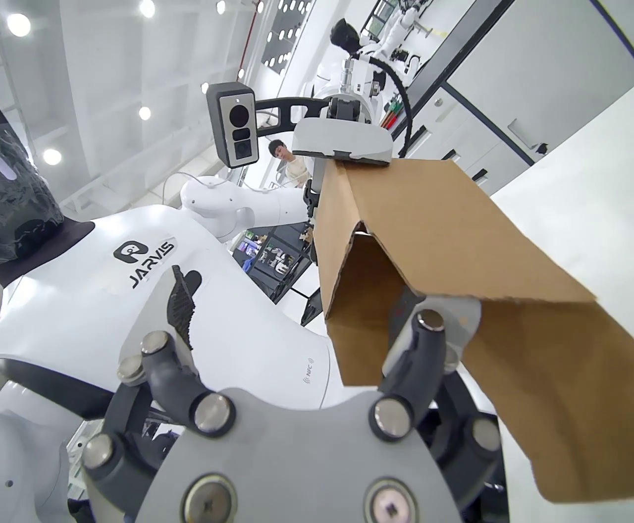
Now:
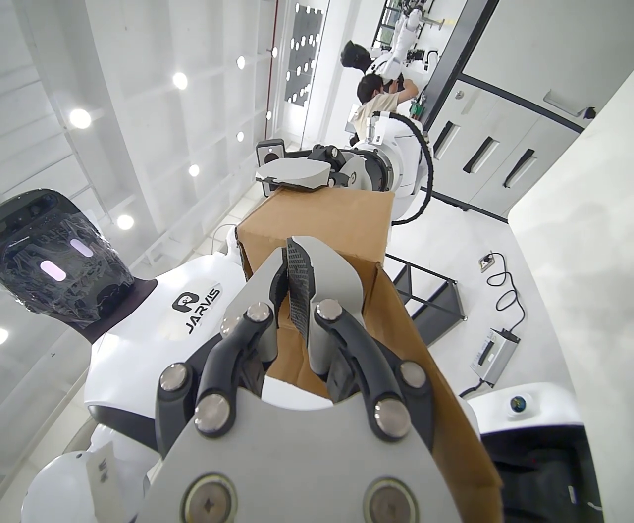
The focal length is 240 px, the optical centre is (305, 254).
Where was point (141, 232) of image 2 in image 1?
[69, 172]
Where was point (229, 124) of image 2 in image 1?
[194, 70]
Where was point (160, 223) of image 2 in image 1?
[94, 166]
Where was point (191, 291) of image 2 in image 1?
[139, 241]
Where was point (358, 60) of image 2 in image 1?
[348, 42]
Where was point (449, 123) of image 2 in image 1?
[422, 127]
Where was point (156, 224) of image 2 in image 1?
[89, 166]
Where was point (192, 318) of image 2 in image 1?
[138, 271]
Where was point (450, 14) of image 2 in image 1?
[440, 25]
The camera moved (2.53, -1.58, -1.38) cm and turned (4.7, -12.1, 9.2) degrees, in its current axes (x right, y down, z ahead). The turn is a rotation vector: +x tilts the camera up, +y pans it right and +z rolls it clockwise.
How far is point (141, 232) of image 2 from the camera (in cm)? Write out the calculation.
Same point in image 1: (69, 172)
Lens distortion: too large to triangulate
Estimated depth ≈ 433.4 cm
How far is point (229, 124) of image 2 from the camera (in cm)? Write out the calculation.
Same point in image 1: (194, 70)
Lens distortion: too large to triangulate
Estimated depth ≈ 556.7 cm
